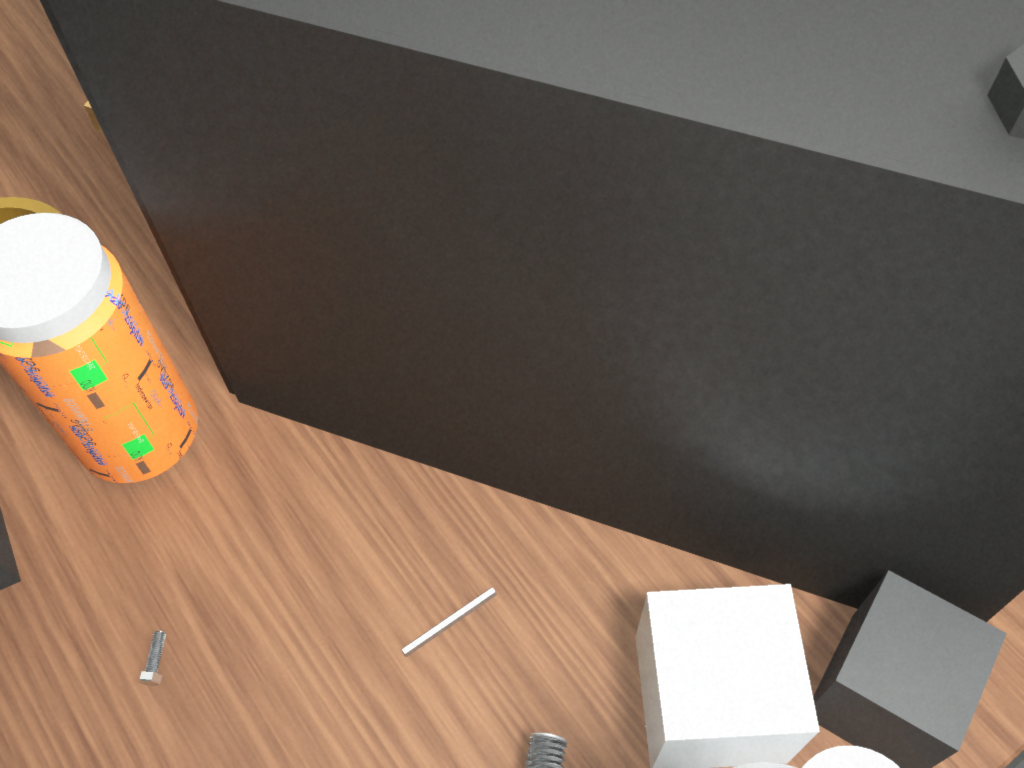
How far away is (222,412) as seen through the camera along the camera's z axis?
1.833 ft

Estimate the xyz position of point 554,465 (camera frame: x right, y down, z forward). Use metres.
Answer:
(0.020, 0.038, 0.488)

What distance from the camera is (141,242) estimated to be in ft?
2.029

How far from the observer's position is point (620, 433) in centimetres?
44.0

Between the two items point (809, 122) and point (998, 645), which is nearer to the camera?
point (809, 122)

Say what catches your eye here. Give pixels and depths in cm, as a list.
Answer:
- block (723, 677): 42.3 cm

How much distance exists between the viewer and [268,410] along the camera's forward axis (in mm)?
556

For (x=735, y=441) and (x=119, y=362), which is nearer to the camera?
(x=735, y=441)

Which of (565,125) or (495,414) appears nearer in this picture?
(565,125)

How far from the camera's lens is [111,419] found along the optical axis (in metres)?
0.481

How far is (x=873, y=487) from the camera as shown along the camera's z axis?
404 mm

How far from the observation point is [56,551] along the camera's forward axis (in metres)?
0.520

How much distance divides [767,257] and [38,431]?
407 mm

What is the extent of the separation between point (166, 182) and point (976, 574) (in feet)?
1.172

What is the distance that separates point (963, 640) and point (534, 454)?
196 millimetres

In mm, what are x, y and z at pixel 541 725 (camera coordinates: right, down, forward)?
(13, 153, 473)

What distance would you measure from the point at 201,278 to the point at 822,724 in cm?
33.6

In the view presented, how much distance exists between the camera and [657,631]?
43.3 cm
